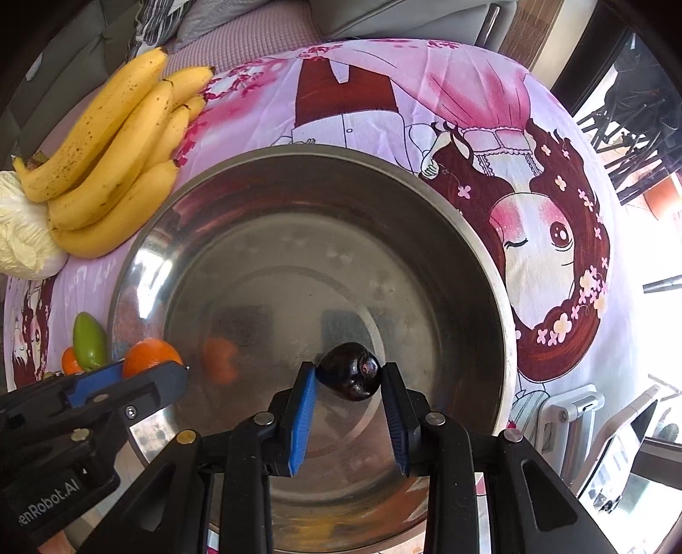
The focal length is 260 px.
Comparing how far the steel bowl and the dark cherry seen at (349,368) are from the camera, the nearer is the dark cherry.
The distance from the dark cherry seen at (349,368) to the cartoon-print cloth seen at (460,116) is 201 mm.
The dark cherry seen at (349,368) has a width of 28 mm.
Seen from the camera, the cartoon-print cloth lies at a depth of 154 mm.
